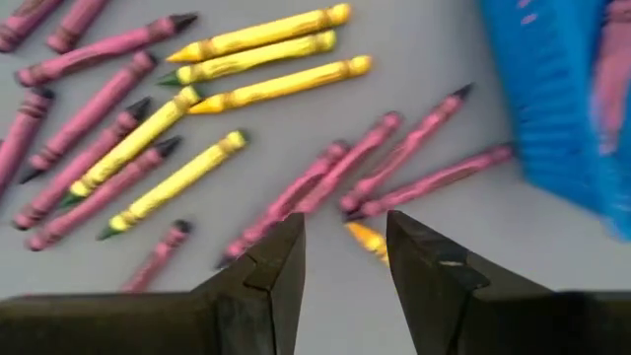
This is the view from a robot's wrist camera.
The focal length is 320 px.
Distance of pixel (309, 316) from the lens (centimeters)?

17cm

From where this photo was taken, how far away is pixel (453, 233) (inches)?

7in

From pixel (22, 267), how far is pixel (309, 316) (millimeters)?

152mm

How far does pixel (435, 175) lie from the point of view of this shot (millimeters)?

166mm

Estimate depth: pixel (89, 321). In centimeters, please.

4cm

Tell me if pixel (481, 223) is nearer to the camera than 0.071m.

no

